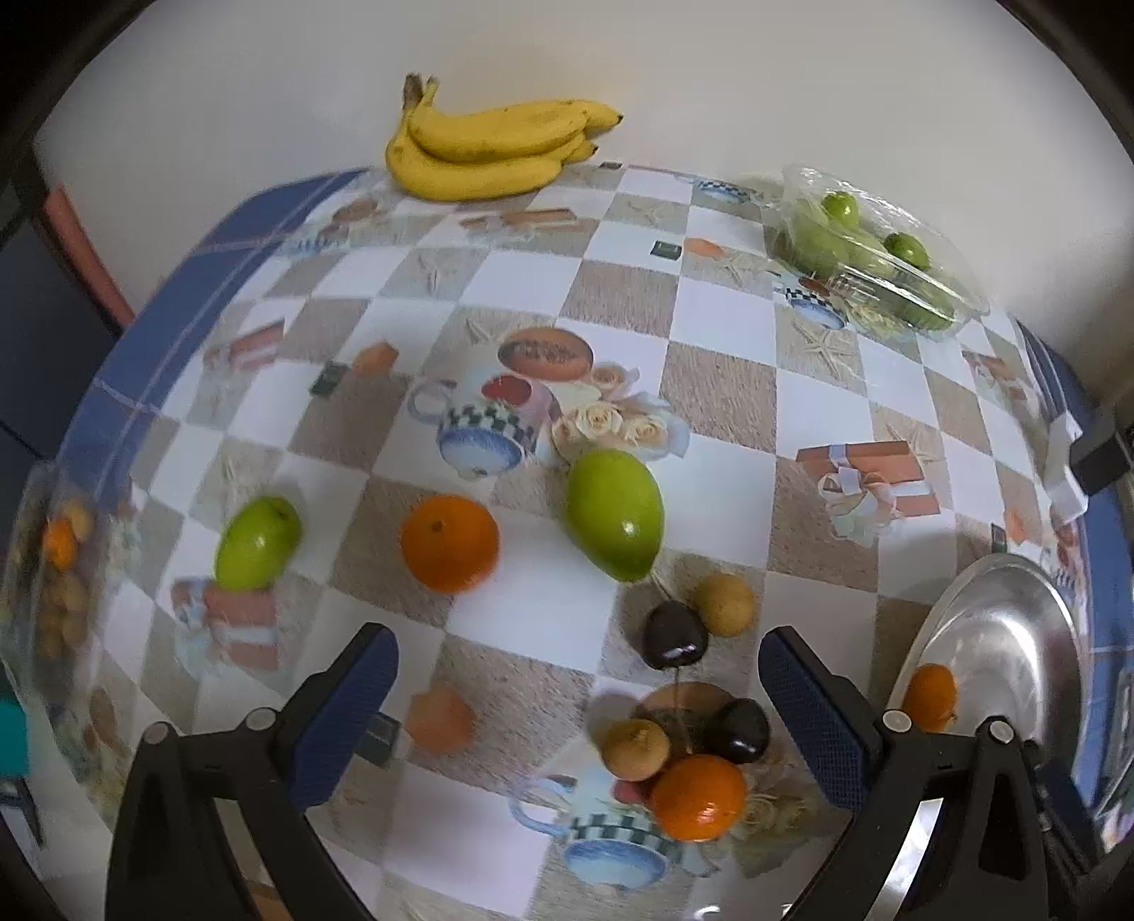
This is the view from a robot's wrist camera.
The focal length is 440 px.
What does the green fruit at x=616, y=516 measure across? Answer in a sentence.
It measures about 0.037 meters.
distance camera the orange at x=451, y=538
Tell me briefly.
About 0.157 meters.
